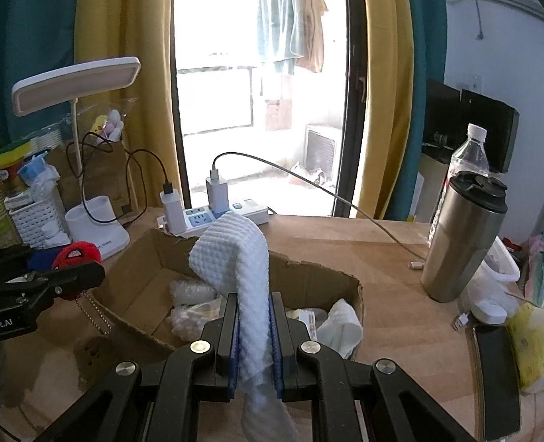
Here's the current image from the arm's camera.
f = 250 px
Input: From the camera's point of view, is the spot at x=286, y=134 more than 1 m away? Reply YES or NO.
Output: YES.
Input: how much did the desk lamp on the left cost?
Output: can't tell from the photo
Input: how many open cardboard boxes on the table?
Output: two
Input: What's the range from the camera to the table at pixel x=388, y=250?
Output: That's 0.4 m.
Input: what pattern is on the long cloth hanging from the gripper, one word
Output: speckled
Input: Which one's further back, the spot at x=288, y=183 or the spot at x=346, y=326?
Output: The spot at x=288, y=183 is further.
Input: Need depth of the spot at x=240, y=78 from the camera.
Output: 1.8 m from the camera.
